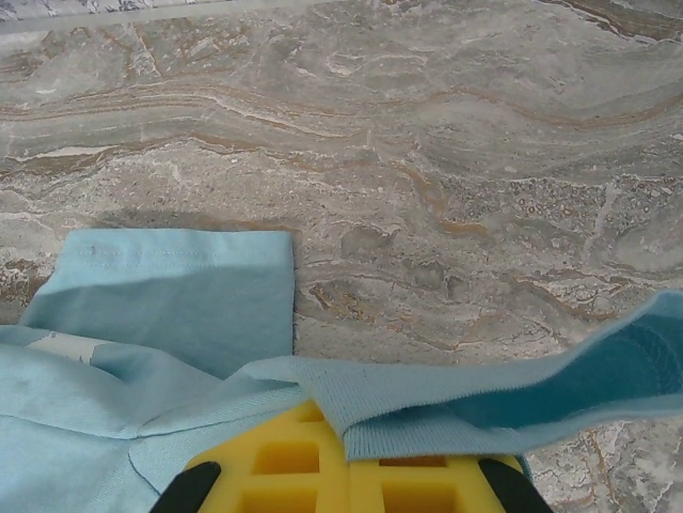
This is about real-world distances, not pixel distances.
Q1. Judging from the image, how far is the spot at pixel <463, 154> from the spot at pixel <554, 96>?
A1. Approximately 7.3 cm.

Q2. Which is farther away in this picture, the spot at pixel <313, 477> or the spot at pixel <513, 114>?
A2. The spot at pixel <513, 114>.

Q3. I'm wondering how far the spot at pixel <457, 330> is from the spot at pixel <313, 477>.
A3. Approximately 18.4 cm.

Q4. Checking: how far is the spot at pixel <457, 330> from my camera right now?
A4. Approximately 23.2 cm.

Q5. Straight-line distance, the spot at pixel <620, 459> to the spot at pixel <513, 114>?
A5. Approximately 20.4 cm.

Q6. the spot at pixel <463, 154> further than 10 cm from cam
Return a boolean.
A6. True

